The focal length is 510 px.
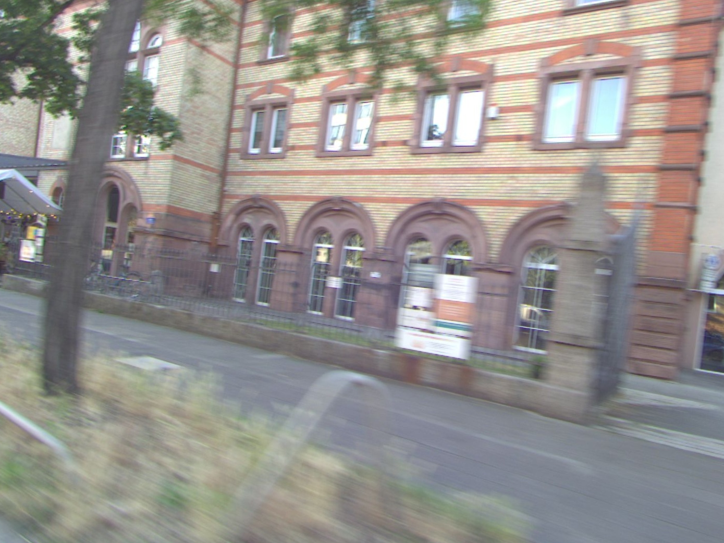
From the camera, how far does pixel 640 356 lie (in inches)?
405

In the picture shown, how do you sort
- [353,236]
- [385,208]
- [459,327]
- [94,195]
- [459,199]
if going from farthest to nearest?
[353,236] → [385,208] → [459,199] → [459,327] → [94,195]

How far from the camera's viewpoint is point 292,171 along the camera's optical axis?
17.0 meters

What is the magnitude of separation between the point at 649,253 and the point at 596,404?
5812 mm

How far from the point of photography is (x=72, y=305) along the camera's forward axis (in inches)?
173

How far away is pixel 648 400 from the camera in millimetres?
7670

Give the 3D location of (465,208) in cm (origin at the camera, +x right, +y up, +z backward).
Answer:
(269, 157, -1326)

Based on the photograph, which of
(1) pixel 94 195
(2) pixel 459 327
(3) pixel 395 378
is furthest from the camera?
(3) pixel 395 378

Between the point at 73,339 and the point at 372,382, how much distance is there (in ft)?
11.6

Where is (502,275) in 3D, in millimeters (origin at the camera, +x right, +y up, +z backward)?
(3483, -105, -12501)

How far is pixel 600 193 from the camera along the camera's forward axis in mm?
5720

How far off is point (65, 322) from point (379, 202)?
11.2m

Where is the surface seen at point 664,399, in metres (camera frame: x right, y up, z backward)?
(4.98, -2.01, -7.97)

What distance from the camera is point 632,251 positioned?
753cm

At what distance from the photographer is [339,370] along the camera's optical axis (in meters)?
7.40

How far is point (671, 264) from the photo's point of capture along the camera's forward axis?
10.2 metres

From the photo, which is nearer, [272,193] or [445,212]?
[445,212]

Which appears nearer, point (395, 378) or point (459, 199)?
point (395, 378)

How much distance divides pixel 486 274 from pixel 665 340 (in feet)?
14.2

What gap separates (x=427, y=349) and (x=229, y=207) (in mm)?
13319

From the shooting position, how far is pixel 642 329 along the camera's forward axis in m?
10.3

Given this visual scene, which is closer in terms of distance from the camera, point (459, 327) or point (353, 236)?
point (459, 327)

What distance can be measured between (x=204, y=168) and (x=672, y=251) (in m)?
14.5
